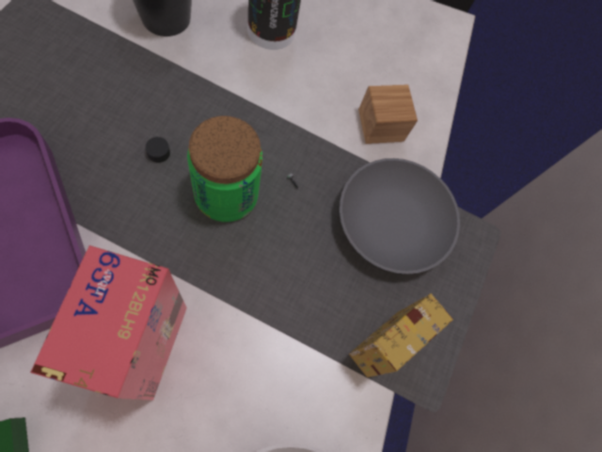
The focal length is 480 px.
Estimate the real-world distance between the box at [401, 337] and the bowl at [400, 216].
(a) 4 cm (b) 18 cm (c) 10 cm (d) 6 cm
=> (b)
When you look at this photo, can you tell me which of the two, the spot at pixel [343, 245] or the box at [401, 337], is positioned farther away from the camera that took it?
(a) the box at [401, 337] (b) the spot at pixel [343, 245]
=> (b)
Of the two, the block at [387, 114] and the jar at [225, 168], which is closest to the camera?
(a) the jar (b) the block
=> (a)
